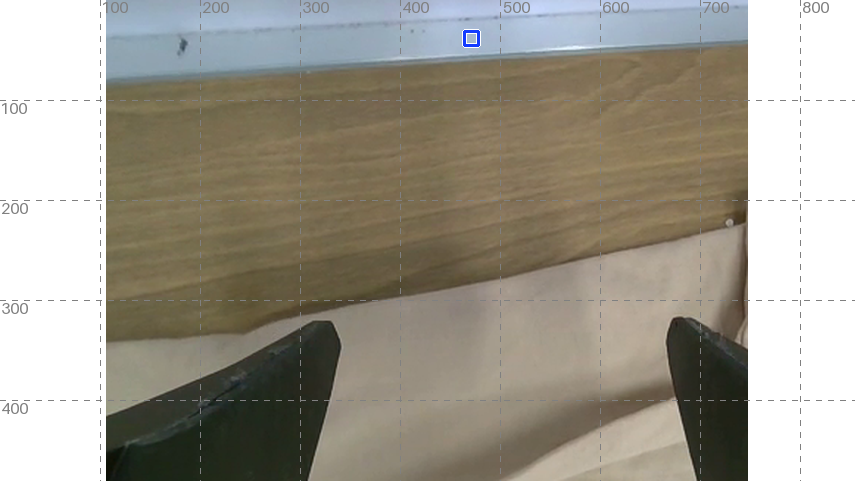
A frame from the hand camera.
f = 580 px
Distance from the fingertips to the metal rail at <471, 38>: 8 inches.
